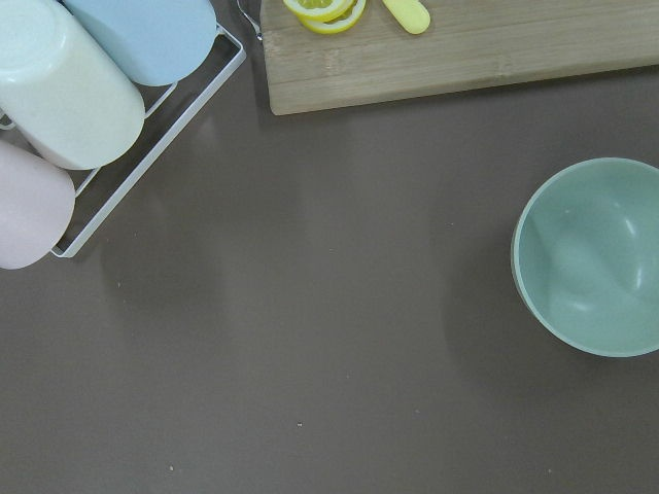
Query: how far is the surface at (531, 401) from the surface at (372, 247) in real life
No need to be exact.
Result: 0.17 m.
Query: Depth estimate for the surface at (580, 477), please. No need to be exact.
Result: 0.37 m.
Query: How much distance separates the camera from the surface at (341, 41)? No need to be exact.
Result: 0.38 m.
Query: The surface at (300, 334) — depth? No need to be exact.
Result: 0.39 m.
